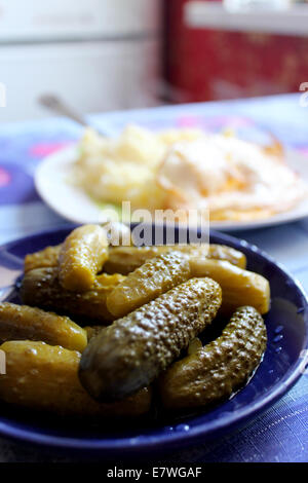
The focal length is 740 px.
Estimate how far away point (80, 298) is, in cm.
44.2
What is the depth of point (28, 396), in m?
0.379
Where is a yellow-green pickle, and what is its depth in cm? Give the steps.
Pixel: (147, 340)
Opposite edges: (85, 387), (218, 285)
Apparent size = sqrt((218 - 85)^2 + (387 - 285)^2) = 168 px
Physical size ≈ 8.5 cm
Depth = focal length * physical size / apparent size = 740 * 8.5 / 168 = 37.4 cm
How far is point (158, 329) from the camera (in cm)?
38.2
